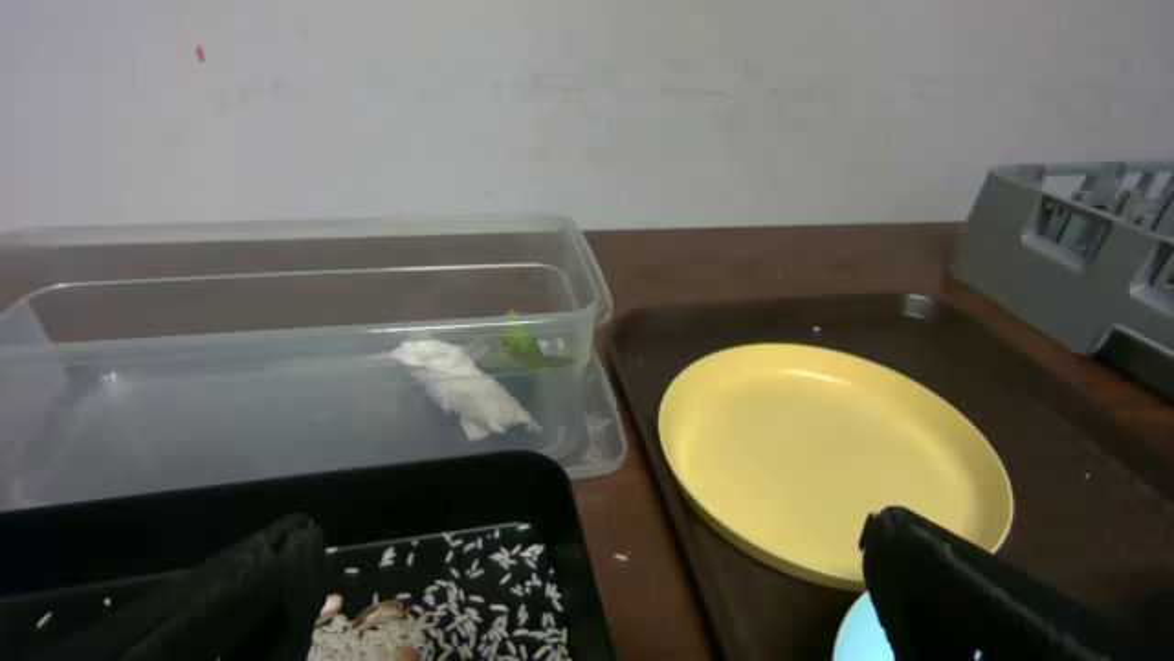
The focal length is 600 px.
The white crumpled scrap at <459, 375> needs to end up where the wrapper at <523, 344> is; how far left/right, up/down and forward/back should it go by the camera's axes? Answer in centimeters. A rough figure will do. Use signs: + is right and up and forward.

+3, +1, +0

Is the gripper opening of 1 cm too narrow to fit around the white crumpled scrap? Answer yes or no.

Yes

